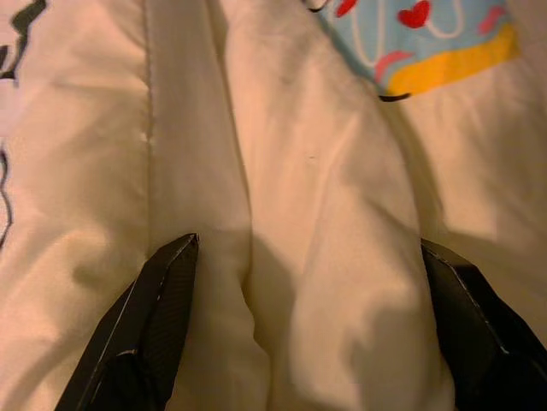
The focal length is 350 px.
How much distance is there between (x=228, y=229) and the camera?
0.371 feet

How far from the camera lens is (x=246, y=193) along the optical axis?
0.12 m

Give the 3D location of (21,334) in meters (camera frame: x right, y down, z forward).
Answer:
(-0.060, 0.031, 0.081)

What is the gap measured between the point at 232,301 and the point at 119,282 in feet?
0.10

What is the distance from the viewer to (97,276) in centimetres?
8.8

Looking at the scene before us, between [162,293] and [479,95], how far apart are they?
12.2cm

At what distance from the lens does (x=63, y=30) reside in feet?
0.42

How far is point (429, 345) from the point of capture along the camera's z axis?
0.261ft

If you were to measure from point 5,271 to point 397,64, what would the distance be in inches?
5.81

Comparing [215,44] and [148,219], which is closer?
[148,219]

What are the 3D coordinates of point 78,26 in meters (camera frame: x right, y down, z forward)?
(-0.073, -0.064, 0.127)

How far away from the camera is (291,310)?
0.327ft

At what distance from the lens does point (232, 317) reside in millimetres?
97

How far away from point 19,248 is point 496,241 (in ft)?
0.45

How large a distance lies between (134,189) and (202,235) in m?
0.03

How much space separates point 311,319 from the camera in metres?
0.09

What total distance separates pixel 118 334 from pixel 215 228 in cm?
4.9

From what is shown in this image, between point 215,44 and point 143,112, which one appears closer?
point 143,112

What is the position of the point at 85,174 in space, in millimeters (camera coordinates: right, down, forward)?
(-54, -8, 98)

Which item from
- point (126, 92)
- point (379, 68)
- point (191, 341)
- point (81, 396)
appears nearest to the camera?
point (81, 396)

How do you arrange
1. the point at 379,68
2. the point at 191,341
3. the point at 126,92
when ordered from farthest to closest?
the point at 379,68, the point at 126,92, the point at 191,341

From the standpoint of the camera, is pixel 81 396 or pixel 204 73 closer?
pixel 81 396

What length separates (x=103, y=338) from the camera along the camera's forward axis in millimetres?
68
